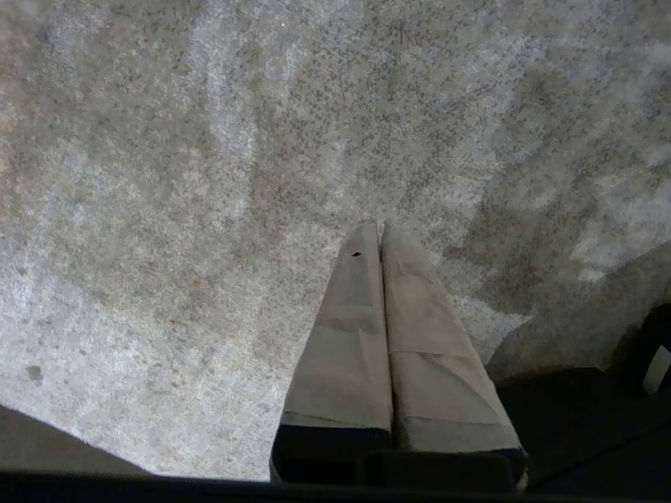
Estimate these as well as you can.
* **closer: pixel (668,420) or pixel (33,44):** pixel (668,420)
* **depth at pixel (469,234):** 44 centimetres
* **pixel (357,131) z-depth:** 41 centimetres
